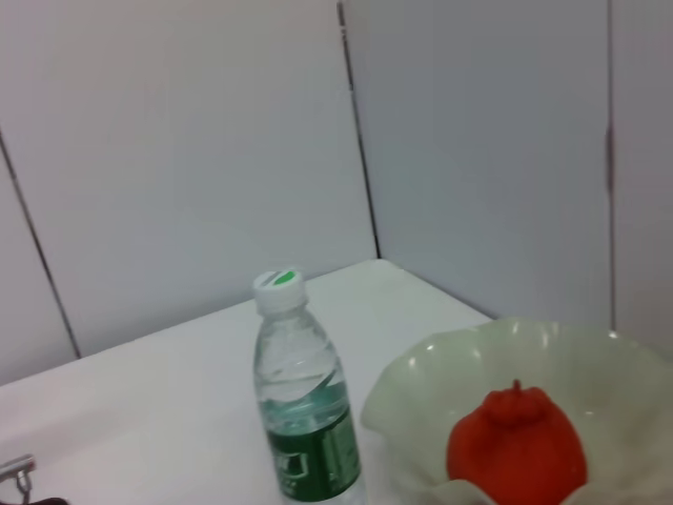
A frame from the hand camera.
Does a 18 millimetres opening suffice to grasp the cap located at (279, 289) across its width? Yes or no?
no
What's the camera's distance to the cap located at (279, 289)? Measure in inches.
15.1 inches
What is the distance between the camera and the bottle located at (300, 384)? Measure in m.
0.398 metres
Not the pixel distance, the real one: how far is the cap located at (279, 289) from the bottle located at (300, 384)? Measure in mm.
62 millimetres
